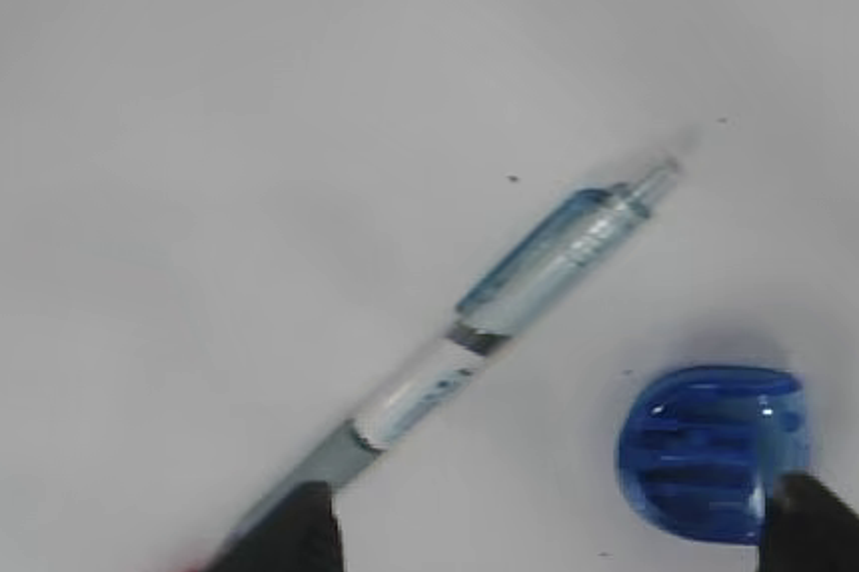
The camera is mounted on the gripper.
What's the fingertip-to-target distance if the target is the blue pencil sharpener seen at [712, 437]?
9.8 cm.
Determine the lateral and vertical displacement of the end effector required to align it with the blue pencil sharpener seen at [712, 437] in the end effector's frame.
It's 3.8 cm right and 4.2 cm down.
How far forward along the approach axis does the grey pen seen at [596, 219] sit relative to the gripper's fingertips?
Around 10.9 cm forward.
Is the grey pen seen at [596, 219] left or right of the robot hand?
Right, that's it.
